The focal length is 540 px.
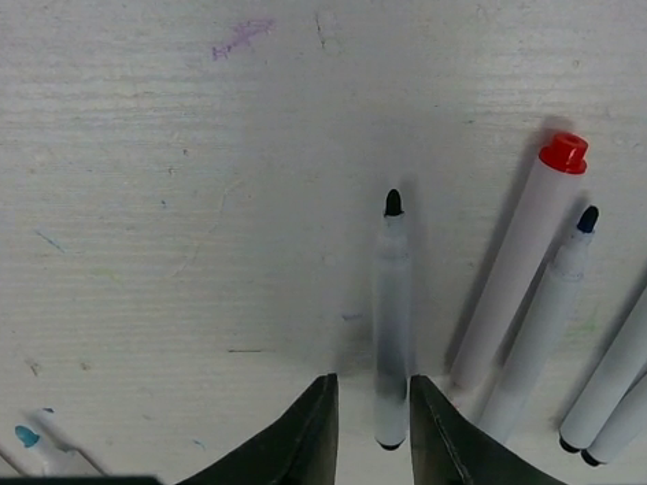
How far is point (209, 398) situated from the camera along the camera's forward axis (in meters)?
0.164

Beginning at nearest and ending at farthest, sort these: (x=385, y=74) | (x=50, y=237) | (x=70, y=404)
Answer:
(x=385, y=74) → (x=50, y=237) → (x=70, y=404)

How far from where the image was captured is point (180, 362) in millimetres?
156

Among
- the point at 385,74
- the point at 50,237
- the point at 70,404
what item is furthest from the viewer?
the point at 70,404

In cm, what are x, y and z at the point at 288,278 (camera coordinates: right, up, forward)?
(-0.8, -0.9, 13.5)

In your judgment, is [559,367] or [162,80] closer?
[162,80]

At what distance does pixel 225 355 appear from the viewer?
153mm

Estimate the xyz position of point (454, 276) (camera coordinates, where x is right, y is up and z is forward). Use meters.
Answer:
(0.032, -0.008, 0.131)

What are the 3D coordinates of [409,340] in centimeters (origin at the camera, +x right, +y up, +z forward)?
(2.3, -2.6, 14.1)

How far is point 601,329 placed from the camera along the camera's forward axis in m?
0.135

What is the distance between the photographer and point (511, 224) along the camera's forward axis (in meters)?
0.119

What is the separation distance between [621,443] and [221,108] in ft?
0.499

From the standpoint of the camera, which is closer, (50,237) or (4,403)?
(50,237)

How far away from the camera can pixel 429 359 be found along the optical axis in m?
0.147

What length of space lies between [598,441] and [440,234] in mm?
95

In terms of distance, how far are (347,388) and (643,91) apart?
107 millimetres

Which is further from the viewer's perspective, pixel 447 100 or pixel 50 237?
pixel 50 237

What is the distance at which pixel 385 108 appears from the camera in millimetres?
110

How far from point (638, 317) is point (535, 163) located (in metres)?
0.055

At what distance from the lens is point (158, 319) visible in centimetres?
14.7

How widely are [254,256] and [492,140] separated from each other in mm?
61

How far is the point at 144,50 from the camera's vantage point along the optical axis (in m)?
0.108

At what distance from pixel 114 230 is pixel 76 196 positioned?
11 millimetres
